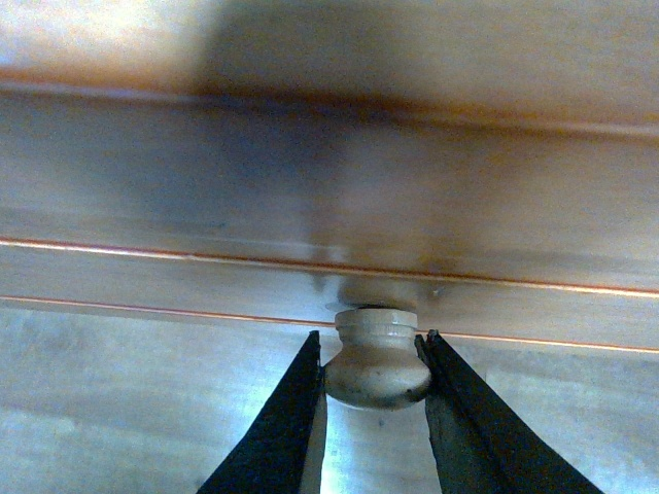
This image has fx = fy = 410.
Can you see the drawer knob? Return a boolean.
True
